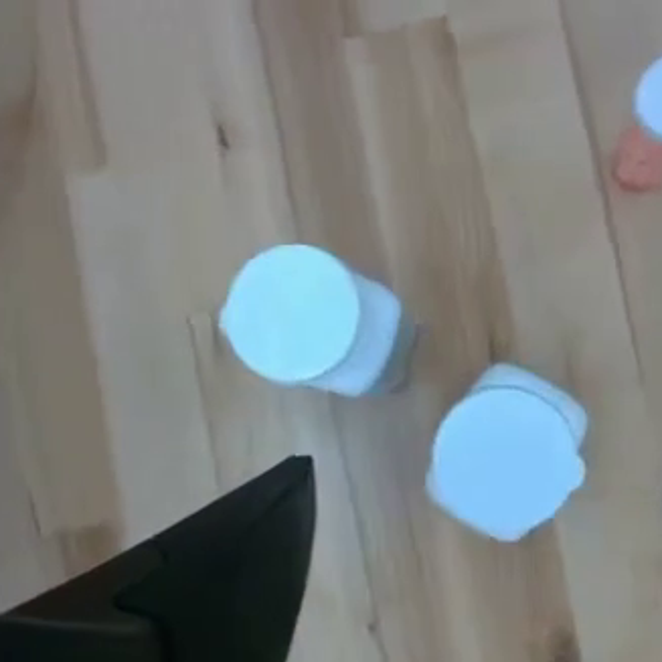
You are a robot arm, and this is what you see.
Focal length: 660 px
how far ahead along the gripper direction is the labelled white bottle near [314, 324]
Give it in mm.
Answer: 79
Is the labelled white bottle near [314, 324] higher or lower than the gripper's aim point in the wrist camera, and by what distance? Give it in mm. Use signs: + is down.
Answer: -5
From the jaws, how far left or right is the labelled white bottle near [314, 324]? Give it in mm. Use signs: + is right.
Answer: -43
